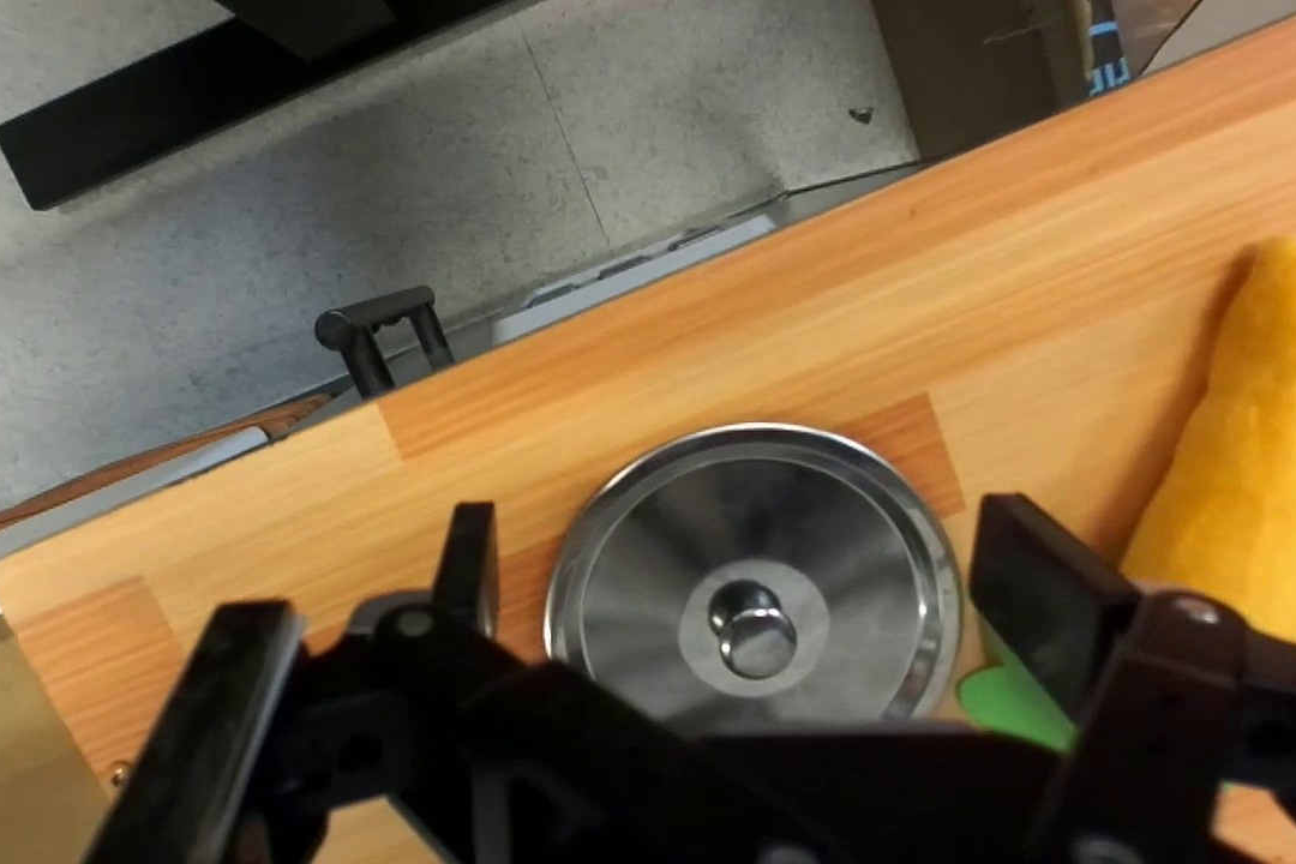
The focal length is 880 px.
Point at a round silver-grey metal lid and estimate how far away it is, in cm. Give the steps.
Location: (759, 601)
Edges: (550, 589), (955, 564)
Size in the image = sqrt((955 - 550)^2 + (589 - 564)^2) = 406 px
Real size: about 9.6 cm
Depth = focal length * real size / size in the image = 880 * 9.6 / 406 = 20.8 cm
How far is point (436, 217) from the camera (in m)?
0.775
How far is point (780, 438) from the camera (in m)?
0.204
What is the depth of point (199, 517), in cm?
21.1
